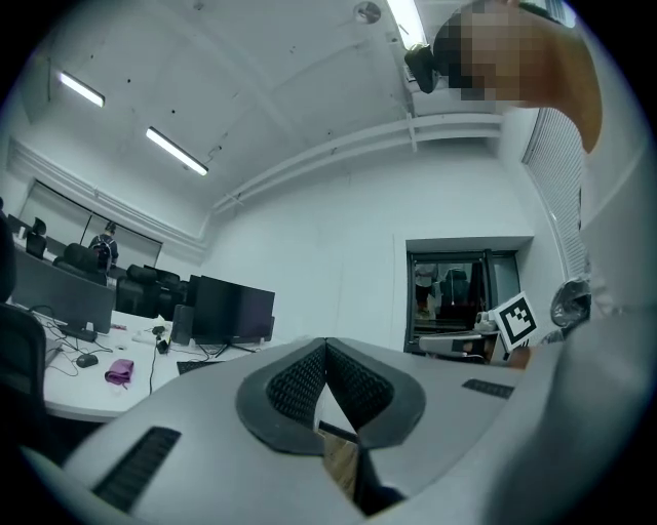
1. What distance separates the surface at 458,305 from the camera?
1.187 m
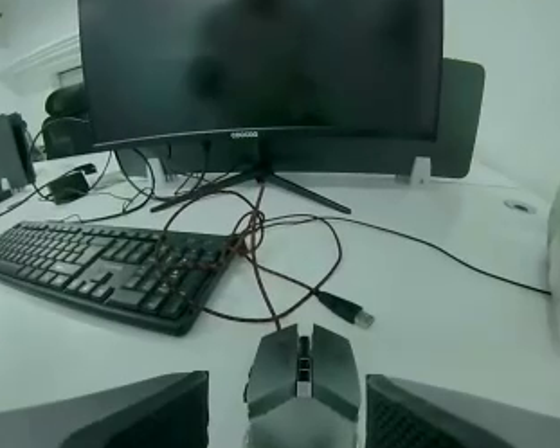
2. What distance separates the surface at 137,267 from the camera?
0.261 m
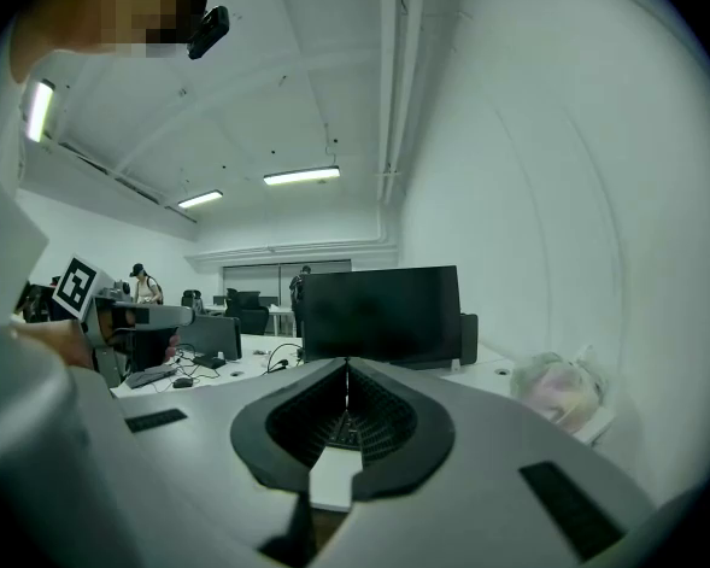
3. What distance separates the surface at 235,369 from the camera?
0.791 m
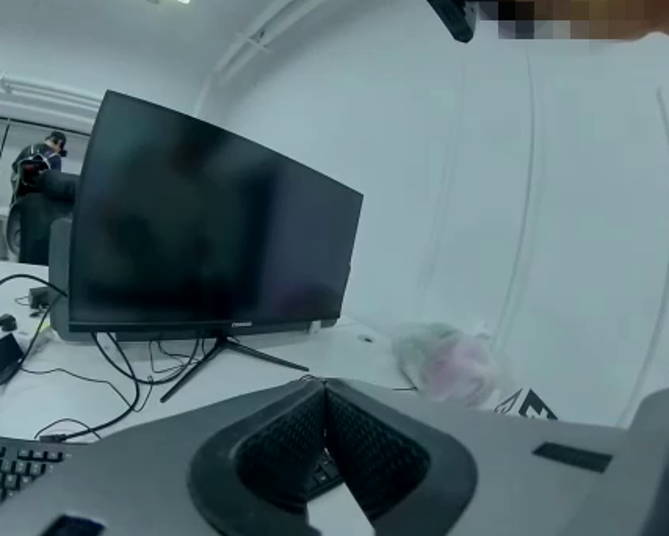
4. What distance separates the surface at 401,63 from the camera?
1.025 m
